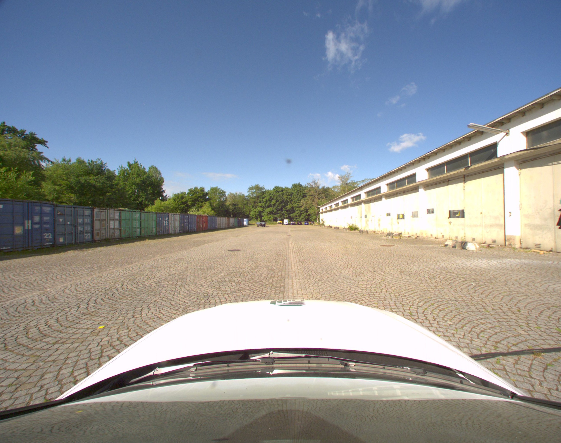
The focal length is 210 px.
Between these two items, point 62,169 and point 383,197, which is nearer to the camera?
point 383,197

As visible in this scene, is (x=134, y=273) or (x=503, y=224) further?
(x=503, y=224)

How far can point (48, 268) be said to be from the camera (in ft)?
23.5

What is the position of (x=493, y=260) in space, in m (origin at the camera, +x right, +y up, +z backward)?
(6.62, -1.25, -6.65)

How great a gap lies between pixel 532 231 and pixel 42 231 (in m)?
23.7

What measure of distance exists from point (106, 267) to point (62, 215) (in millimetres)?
9456

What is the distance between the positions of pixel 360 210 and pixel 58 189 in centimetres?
5222

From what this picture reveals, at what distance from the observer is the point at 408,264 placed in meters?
6.60

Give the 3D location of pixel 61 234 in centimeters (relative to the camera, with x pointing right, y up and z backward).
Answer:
(-1363, -85, -1284)

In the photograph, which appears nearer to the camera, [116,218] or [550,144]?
[550,144]

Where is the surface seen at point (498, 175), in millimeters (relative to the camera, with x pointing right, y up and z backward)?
(9915, 2036, -9714)

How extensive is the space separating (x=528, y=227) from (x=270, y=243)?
41.9ft

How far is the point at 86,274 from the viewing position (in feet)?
21.3

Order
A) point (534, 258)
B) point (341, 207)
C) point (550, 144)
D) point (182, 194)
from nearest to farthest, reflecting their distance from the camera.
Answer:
point (534, 258), point (550, 144), point (341, 207), point (182, 194)

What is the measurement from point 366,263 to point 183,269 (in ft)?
19.6

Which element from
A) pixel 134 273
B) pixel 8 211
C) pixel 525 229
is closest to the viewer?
pixel 134 273

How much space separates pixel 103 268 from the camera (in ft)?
23.6

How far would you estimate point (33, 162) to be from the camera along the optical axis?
1179 inches

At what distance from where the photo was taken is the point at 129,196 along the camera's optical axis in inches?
1818

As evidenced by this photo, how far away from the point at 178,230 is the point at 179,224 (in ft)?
2.75

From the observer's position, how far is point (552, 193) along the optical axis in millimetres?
7708

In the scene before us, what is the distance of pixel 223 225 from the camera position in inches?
1849

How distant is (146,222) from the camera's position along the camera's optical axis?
20664mm
